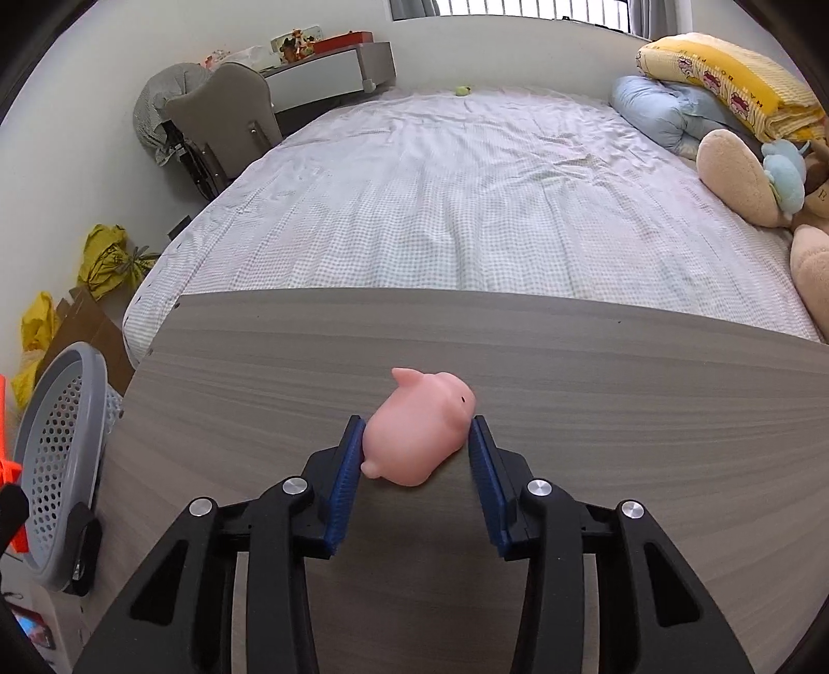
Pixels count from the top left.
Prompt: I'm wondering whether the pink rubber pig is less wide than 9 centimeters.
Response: yes

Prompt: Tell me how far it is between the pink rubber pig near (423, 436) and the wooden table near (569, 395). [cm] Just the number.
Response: 7.1

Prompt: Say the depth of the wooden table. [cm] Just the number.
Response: 13.0

